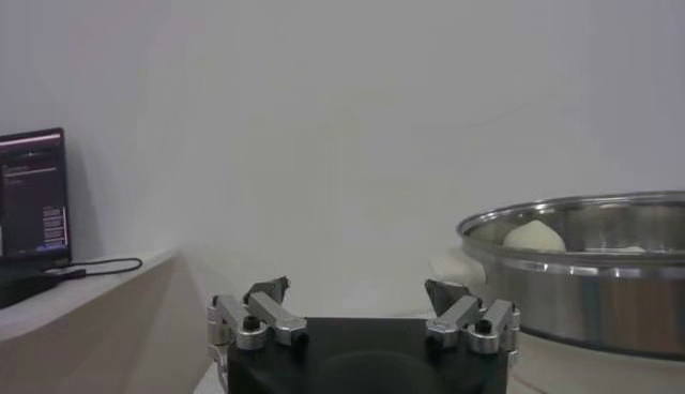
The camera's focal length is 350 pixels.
Input: Where along the depth axis is the spot at pixel (666, 248), counting from the camera? Report lengths in cm. No need to be exact. Answer in JSON.
Output: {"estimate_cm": 41}
Input: Compute the depth of the spot at pixel (210, 370) in camera coordinates. Report lengths in cm. No need to be exact. Answer in JSON.
Output: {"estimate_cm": 61}
Input: Along the viewing direction, how far away is the spot at pixel (134, 321)? Report lengths in cm. No need to be exact. Answer in JSON.
Output: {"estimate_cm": 71}
Input: Please give distance of the spot at pixel (568, 326) from the spot at pixel (60, 345). Report lengths in cm. No need to be exact. Answer in JSON.
Output: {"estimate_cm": 90}
Input: Find the distance between the spot at pixel (60, 345) and the camera. Report lengths in cm. No need to be exact. Answer in JSON.
Output: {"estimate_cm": 71}
